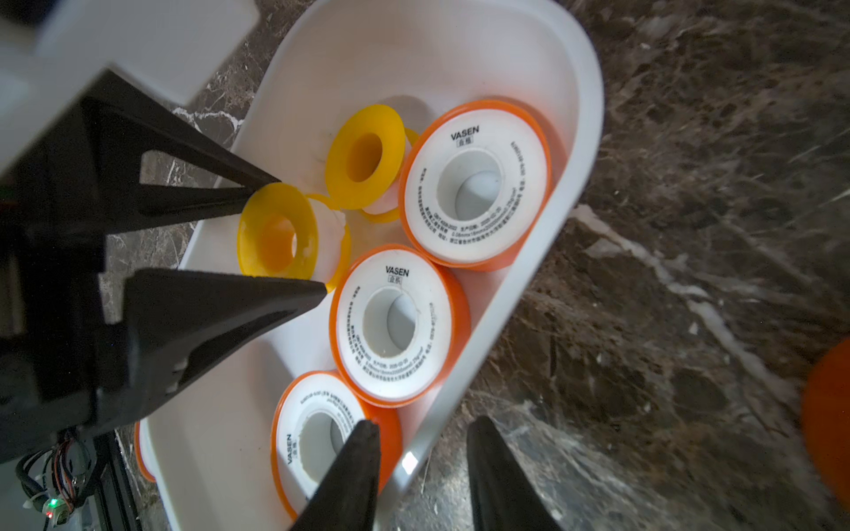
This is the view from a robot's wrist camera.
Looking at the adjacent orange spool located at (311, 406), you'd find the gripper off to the right in this shot.
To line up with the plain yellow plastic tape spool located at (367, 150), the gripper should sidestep left.
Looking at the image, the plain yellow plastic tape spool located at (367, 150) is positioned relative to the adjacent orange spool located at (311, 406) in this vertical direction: up.
